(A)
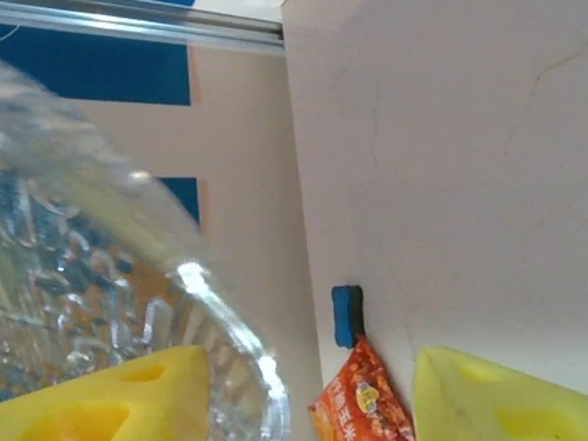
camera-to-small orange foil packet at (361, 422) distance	0.57 m
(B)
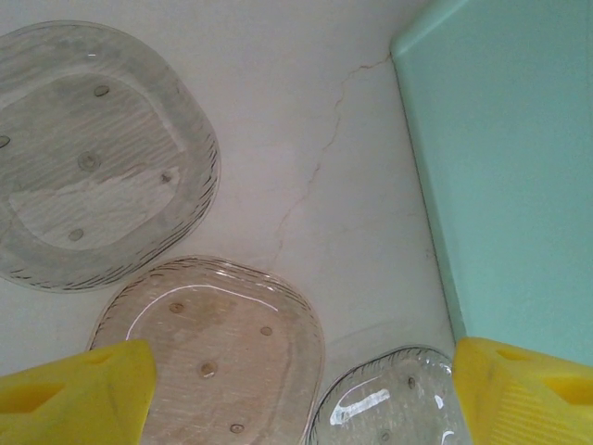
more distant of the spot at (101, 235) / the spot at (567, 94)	the spot at (101, 235)
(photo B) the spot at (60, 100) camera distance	0.22 m
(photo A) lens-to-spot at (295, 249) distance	0.81 m
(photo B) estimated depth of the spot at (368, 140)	0.29 m
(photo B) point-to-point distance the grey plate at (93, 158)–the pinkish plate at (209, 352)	0.14 m
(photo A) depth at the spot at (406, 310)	0.56 m
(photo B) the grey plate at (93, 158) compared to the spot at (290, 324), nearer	the grey plate at (93, 158)
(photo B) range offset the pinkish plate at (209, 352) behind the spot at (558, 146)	0.05 m
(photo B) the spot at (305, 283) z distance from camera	0.26 m
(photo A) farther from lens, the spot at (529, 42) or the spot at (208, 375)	the spot at (529, 42)
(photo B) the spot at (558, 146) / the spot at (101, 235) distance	0.26 m
